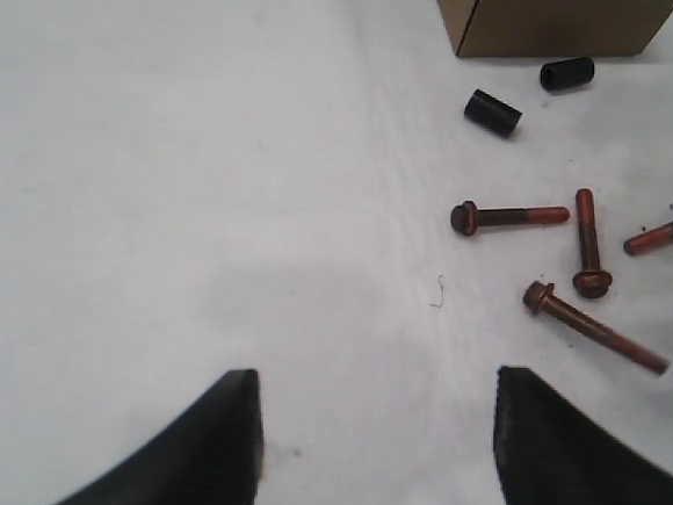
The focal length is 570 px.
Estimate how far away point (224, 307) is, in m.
0.29
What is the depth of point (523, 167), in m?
0.36
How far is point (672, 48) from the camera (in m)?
0.45
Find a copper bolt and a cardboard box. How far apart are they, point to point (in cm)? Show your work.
Copper bolt: at (592, 283), depth ~ 31.3 cm
Cardboard box: at (485, 28), depth ~ 38.1 cm
Difference in the image plane ~ 17.1 cm
Depth difference = 38.1 - 31.3 = 6.8 cm
Distance = sqrt(difference in the image plane**2 + depth difference**2) = sqrt(17.1**2 + 6.8**2) = 18.4 cm
